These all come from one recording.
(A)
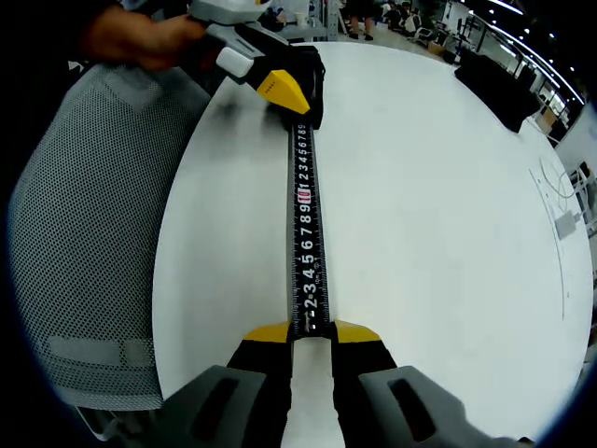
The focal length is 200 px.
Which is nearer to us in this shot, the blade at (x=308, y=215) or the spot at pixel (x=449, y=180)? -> the blade at (x=308, y=215)
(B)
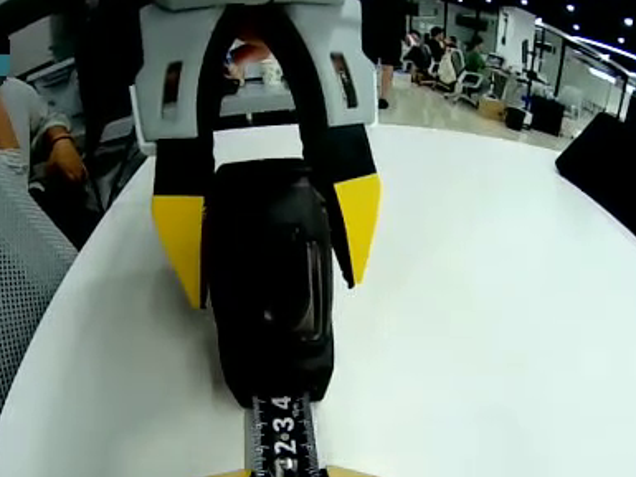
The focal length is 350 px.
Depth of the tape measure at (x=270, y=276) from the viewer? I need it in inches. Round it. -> 4 in
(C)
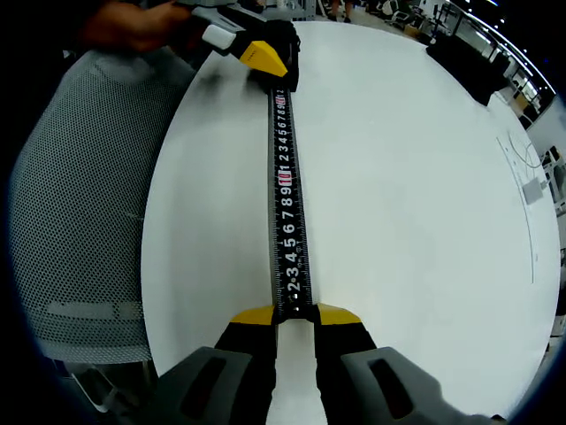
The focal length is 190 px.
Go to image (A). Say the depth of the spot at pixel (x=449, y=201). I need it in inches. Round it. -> 6 in
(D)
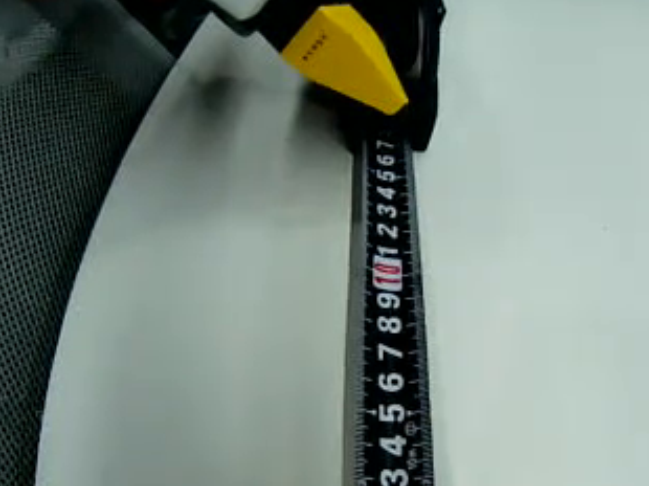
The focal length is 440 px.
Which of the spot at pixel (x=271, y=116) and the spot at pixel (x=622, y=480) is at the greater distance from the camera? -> the spot at pixel (x=271, y=116)
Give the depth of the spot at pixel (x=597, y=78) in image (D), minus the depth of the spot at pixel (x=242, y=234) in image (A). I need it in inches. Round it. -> 3 in
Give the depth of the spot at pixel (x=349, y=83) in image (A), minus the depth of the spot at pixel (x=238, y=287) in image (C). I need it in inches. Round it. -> 4 in
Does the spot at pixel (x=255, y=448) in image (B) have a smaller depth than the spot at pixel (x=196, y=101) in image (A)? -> yes
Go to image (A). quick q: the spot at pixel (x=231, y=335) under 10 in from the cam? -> yes
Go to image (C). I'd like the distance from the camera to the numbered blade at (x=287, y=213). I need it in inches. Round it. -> 5 in
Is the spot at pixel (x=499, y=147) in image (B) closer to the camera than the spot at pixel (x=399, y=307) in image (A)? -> no
